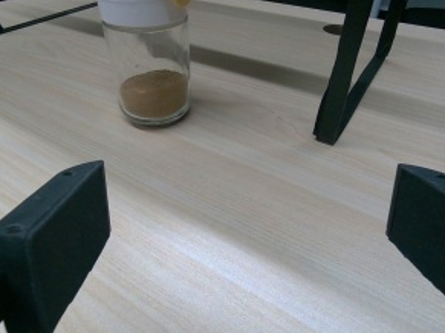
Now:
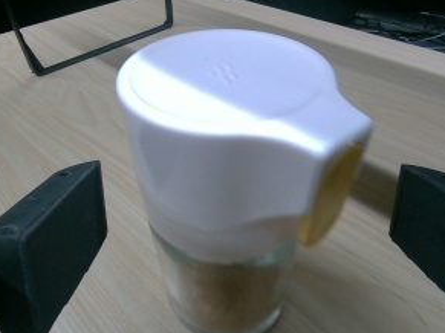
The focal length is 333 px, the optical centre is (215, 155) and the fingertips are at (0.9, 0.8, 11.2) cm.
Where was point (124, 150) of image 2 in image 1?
[83, 67]
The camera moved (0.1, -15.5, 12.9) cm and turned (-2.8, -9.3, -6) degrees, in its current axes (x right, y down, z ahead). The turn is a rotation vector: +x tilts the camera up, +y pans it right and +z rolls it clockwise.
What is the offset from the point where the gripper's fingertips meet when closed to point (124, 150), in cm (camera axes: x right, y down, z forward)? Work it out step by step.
Same point in image 1: (83, 67)
Lens distortion: small
Corrected for the turn = (83, 67) rotated by (2.8, 9.3, 6) degrees = (151, 44)
Shift in y = 44 - 150 = -106 px
Pixels from centre = 44 - 155 = -111 px
Depth = (focal length * move down - pixels from centre * move ahead) / shift = (333 * (-15.5) - (-111) * 12.9) / (-106) = (-5161.5 - (-1431.9)) / (-106) = -3729.6 / (-106) = 35.2 cm
Right of the camera = (x - centre x) * depth / focal length = (124 - 215) * 35.2 / 333 = -9.6 cm
Down from the camera = (y - centre y) * depth / focal length = (150 - 155) * 35.2 / 333 = -0.5 cm
Offset = (right, down, depth) - fingertips = (-9.6, -0.5, 35.2) - (0.9, 0.8, 11.2) = (-10.5, -1.3, 24.0) cm
Between the fingers? no
